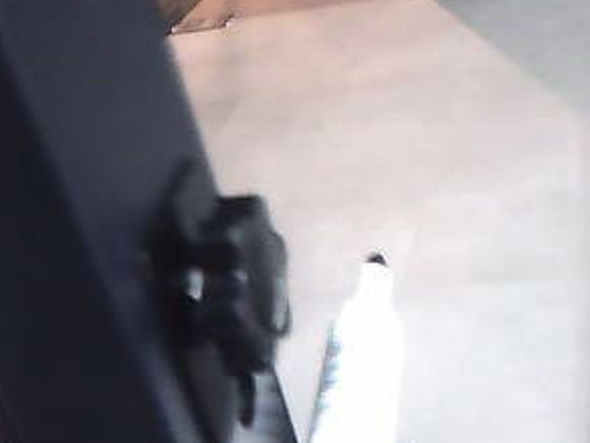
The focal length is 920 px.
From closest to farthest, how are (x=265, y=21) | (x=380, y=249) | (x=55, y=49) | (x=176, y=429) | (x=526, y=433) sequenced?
1. (x=55, y=49)
2. (x=176, y=429)
3. (x=526, y=433)
4. (x=380, y=249)
5. (x=265, y=21)

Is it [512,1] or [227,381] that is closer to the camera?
[227,381]

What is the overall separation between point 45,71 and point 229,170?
2125mm

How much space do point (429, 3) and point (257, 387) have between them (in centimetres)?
286.8

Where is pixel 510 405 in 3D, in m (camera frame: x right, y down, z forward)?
(0.322, 0.275, 1.383)

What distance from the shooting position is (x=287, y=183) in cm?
209.6

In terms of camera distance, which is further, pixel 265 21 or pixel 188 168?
pixel 265 21

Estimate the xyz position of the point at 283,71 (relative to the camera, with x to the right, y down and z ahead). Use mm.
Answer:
(-32, -435, 2652)

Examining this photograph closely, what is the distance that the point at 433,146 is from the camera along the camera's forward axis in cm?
207.4

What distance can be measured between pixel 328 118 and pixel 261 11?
94.5 cm

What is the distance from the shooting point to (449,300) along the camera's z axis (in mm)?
1615

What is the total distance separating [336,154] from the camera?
215.5 cm

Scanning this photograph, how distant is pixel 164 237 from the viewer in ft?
0.378

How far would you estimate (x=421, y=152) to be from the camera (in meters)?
2.069

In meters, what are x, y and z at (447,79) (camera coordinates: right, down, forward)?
(0.396, -0.368, 2.360)

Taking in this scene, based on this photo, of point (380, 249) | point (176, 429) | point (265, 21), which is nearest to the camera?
point (176, 429)

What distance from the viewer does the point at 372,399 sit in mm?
163

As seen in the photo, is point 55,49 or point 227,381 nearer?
point 55,49

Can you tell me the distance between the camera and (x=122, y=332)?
110 mm

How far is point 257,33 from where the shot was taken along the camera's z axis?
9.828 ft

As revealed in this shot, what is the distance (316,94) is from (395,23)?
0.479m

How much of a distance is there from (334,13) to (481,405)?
187.6 centimetres
